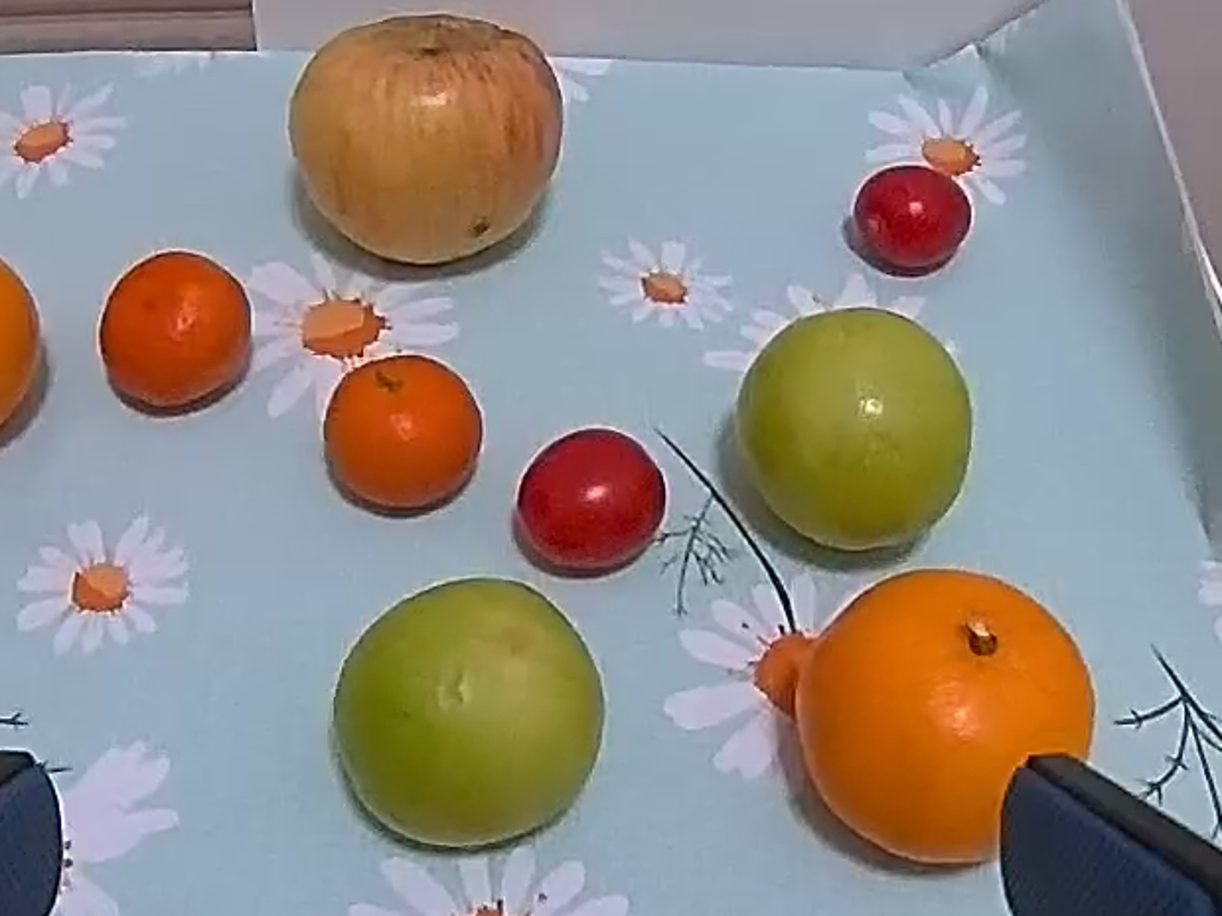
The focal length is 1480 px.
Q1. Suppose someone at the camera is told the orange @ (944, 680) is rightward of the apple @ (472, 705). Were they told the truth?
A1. Yes.

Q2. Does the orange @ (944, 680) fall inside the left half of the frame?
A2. No.

